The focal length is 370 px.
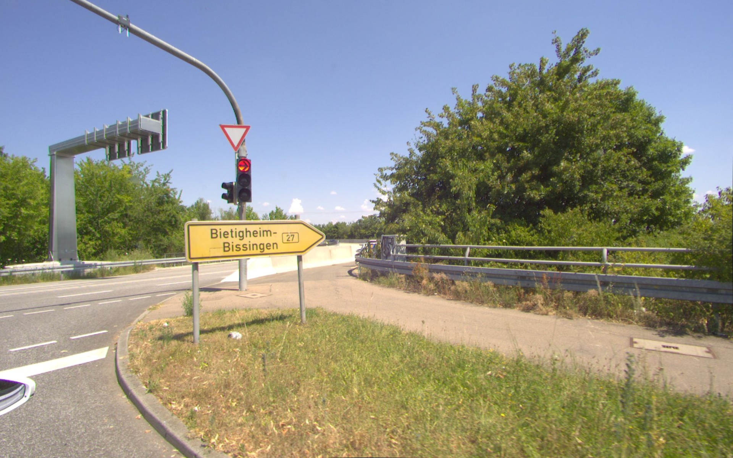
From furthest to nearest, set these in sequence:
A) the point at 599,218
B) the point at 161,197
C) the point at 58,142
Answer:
the point at 161,197 > the point at 58,142 > the point at 599,218

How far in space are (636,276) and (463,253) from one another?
11.3 ft

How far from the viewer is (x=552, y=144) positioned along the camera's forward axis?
9.19 m

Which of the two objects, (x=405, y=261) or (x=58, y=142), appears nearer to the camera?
(x=405, y=261)

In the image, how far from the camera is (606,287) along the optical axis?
6.14 meters

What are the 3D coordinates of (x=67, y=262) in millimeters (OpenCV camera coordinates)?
(-18770, 1572, 23442)

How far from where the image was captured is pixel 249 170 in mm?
10157

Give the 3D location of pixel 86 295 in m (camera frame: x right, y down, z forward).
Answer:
(-8.00, 1.63, 10.68)

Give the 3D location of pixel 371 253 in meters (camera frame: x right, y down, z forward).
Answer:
(0.16, 0.65, 14.14)

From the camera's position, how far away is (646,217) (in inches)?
417

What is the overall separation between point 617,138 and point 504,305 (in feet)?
23.4

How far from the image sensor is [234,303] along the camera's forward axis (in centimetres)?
806

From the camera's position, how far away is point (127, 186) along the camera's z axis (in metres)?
37.5

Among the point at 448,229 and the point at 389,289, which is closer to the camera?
the point at 389,289

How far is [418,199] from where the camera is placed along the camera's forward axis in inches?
492

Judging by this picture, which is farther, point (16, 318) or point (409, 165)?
point (409, 165)

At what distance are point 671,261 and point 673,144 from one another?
20.1ft

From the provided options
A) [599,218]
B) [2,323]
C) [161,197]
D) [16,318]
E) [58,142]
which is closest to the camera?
[2,323]

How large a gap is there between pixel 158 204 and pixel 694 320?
37.0m

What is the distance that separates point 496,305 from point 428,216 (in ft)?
11.9

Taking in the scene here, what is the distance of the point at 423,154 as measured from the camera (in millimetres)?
12870

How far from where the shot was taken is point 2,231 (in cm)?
2336

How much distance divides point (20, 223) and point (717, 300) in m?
31.8
